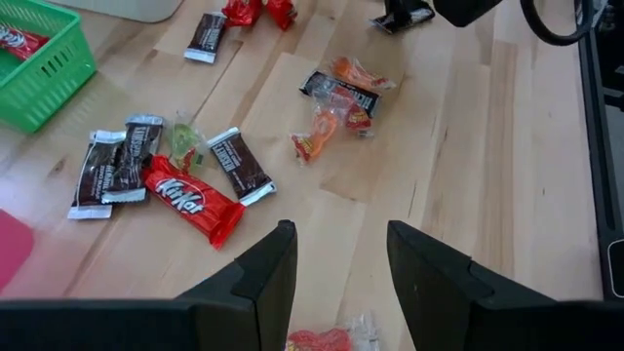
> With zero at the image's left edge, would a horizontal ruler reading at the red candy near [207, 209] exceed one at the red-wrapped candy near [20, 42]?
yes
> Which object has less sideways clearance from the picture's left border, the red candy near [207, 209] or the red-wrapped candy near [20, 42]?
the red-wrapped candy
